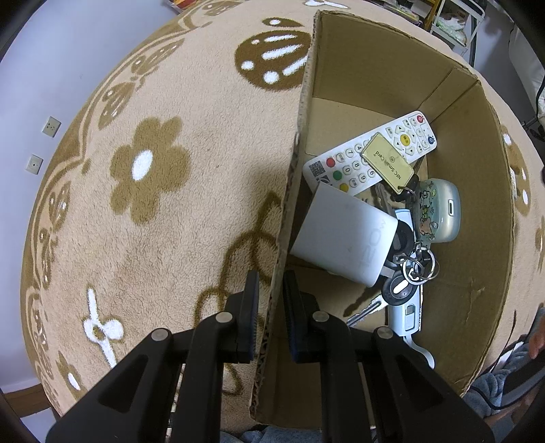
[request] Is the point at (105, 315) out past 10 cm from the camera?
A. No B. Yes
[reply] B
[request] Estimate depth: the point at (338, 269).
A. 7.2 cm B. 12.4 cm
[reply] B
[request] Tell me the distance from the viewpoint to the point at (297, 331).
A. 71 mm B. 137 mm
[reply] A
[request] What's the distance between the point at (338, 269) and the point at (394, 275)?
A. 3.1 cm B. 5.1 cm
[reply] B
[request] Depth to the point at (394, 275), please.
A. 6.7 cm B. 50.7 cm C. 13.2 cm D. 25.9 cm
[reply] C
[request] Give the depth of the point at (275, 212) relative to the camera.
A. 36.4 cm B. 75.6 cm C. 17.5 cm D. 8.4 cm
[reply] C
